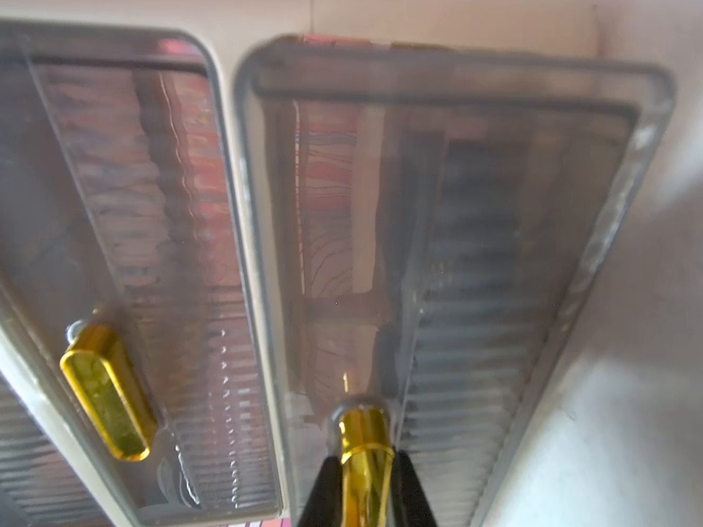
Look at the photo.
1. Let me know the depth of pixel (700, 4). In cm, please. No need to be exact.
6cm, roughly.
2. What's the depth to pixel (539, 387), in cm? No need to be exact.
Around 10cm.
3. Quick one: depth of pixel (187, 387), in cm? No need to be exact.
Estimated at 11cm.
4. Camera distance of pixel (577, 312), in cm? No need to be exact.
Its depth is about 9cm.
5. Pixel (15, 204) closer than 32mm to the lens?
Nope
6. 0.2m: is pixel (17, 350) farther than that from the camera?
Nope
